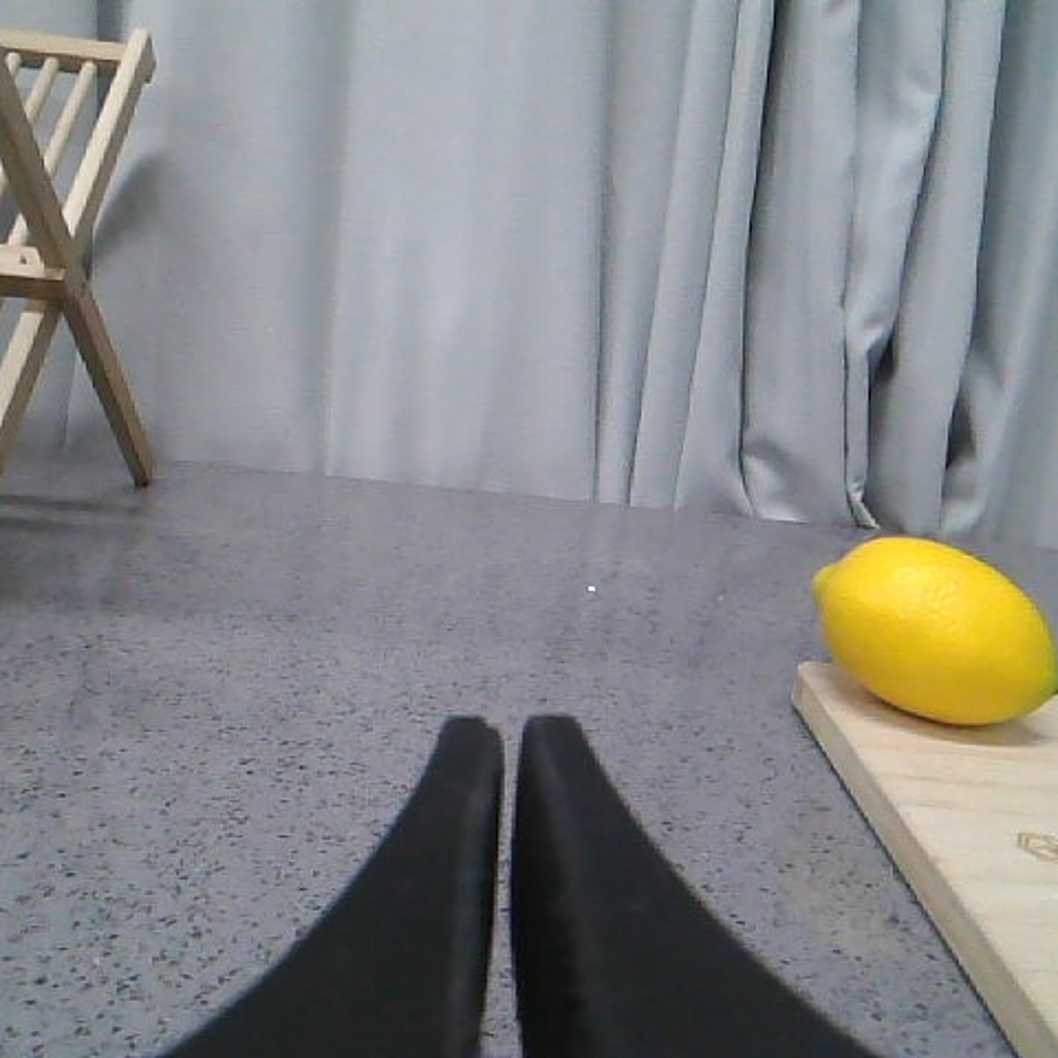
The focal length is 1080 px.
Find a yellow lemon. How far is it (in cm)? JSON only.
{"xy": [924, 622], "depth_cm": 39.0}
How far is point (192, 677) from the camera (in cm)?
42.6
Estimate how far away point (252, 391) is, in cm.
76.4
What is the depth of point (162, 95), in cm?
70.4
